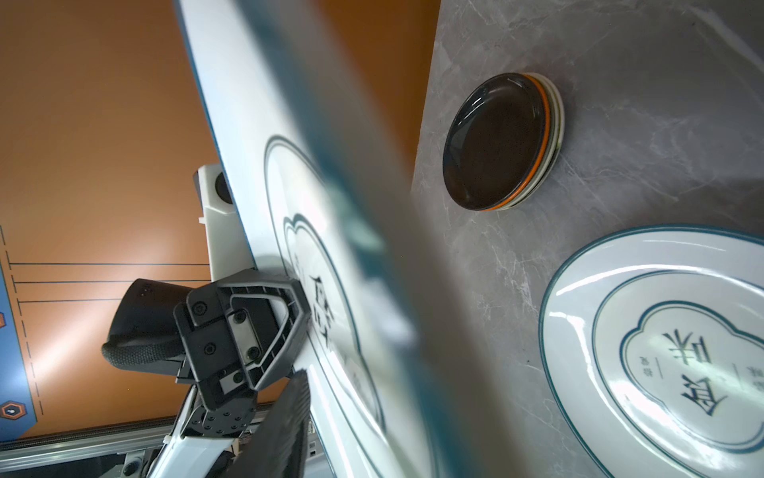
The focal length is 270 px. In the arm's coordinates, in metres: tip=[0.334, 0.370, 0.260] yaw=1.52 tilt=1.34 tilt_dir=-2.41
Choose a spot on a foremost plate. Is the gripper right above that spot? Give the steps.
Foremost plate: at (651, 327)
Spot straight below the gripper: (733, 352)
Offset right in the image ≈ -0.027 m
Offset up in the image ≈ 0.013 m
Image right, in the arm's axes = (cos(yaw), sin(yaw)) = (cos(1.52), sin(1.52)) = (0.051, 0.999)
Image up, in the arm's axes = (-sin(yaw), cos(yaw)) = (-0.999, 0.051)
Move = offset right × image right + offset up × image up = -0.027 × (0.051, 0.999) + 0.013 × (-0.999, 0.051) = (-0.014, -0.026) m
New position = tip + move = (0.334, 0.370) + (-0.014, -0.026) = (0.320, 0.344) m
Length of the move = √((-0.014)² + (-0.026)²) = 0.030 m
Lined up (within 0.02 m)? 0.030 ≥ 0.02, so no
